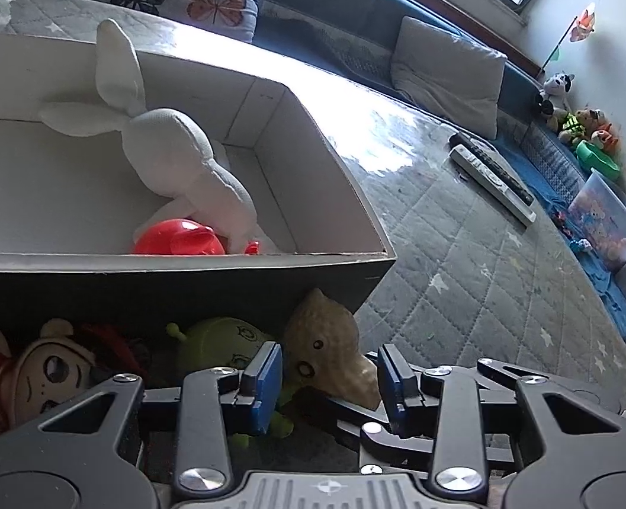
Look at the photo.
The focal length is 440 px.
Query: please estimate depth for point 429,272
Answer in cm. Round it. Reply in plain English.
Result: About 37 centimeters from the camera.
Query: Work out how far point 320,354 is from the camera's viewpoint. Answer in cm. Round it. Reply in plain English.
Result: That's 20 centimeters.
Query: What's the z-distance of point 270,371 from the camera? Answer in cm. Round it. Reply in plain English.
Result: Depth: 12 centimeters.
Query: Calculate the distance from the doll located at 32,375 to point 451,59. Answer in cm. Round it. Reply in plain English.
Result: Roughly 206 centimeters.
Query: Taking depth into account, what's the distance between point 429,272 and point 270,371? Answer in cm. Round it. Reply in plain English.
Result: Around 28 centimeters.
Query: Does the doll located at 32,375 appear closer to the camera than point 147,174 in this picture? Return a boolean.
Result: True
